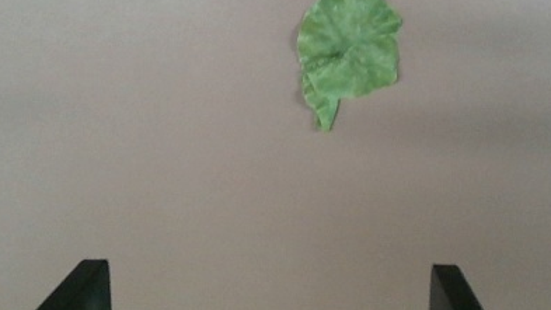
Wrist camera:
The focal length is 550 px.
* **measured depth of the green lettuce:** 53.8 centimetres.
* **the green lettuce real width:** 11.4 centimetres.
